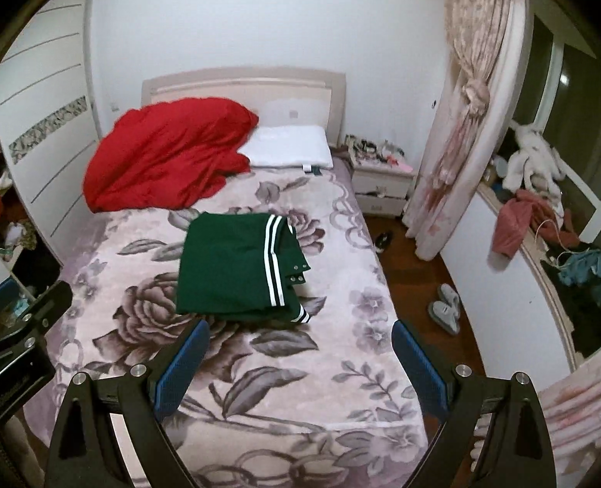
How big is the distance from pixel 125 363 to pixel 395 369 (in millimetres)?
847

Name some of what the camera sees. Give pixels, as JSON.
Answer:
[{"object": "floral blanket", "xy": [302, 385]}, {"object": "bedside cabinet", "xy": [381, 185]}]

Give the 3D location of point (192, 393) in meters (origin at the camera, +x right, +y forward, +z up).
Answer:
(-0.296, 0.499, -0.400)

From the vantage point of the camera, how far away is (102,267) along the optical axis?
73.0cm

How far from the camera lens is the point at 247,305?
59.8cm

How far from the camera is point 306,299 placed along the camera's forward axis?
0.751 metres

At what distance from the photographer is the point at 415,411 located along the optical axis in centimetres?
51.5

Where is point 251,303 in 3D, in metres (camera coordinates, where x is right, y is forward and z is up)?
(-0.130, 0.602, -0.156)

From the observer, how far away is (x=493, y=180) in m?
0.948

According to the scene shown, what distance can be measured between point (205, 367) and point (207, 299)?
0.198 metres

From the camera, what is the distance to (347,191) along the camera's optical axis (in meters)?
1.182

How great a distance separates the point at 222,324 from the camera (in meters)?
0.657

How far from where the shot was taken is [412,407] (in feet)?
1.719
